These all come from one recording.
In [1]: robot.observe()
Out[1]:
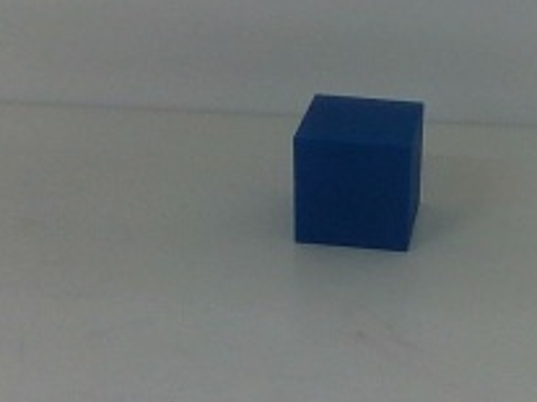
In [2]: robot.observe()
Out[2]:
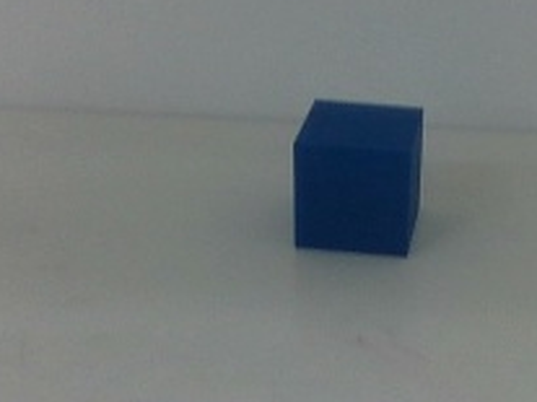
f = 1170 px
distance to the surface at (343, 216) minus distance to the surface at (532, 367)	6.6 cm.
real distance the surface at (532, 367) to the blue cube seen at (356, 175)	11.0 cm.
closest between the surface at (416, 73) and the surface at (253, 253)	The surface at (253, 253).
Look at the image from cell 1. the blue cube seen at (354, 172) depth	48.8 cm.
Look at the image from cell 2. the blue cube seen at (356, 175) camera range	48.8 cm.
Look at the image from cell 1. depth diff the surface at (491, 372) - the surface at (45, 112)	-21.5 cm.
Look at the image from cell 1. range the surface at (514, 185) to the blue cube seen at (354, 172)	11.3 cm.
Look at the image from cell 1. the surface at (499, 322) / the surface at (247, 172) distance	17.1 cm.
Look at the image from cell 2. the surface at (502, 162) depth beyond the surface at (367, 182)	10.8 cm.
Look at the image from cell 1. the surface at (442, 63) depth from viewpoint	62.6 cm.
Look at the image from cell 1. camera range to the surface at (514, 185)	56.3 cm.
